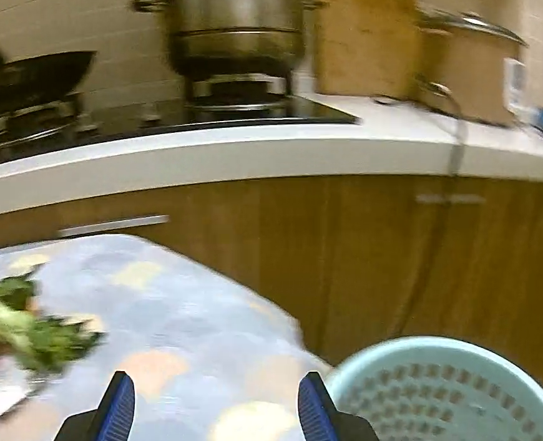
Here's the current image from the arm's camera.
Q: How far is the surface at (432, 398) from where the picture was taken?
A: Around 39.3 centimetres.
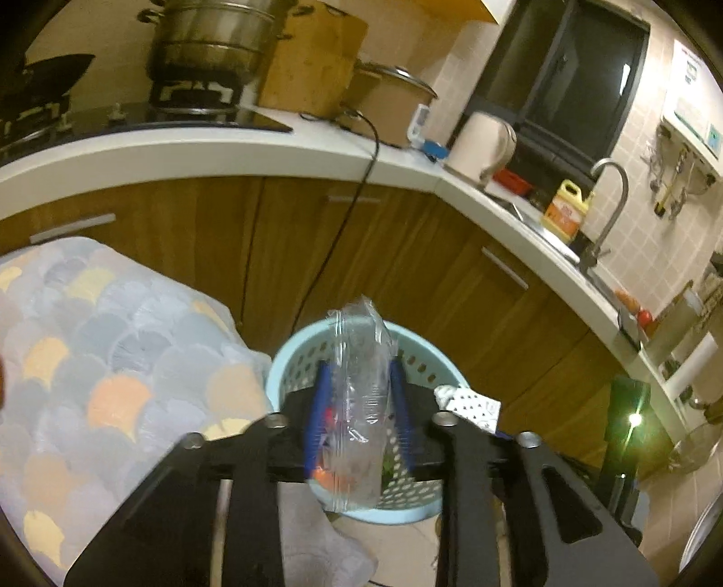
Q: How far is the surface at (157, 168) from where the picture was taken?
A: Around 24.4 centimetres.
